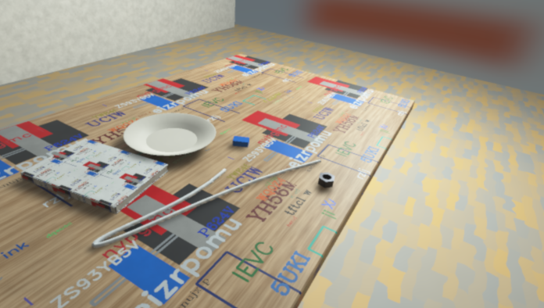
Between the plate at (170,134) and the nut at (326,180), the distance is 32.3 cm.
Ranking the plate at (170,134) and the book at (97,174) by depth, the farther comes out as the plate.
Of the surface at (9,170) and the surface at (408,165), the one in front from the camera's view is the surface at (9,170).
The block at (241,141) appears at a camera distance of 63.5 cm.
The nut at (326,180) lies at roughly 54.8 cm from the camera.
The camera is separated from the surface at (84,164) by 52.5 cm.
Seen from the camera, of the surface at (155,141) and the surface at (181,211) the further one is the surface at (155,141).
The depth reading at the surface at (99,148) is 56.7 cm.
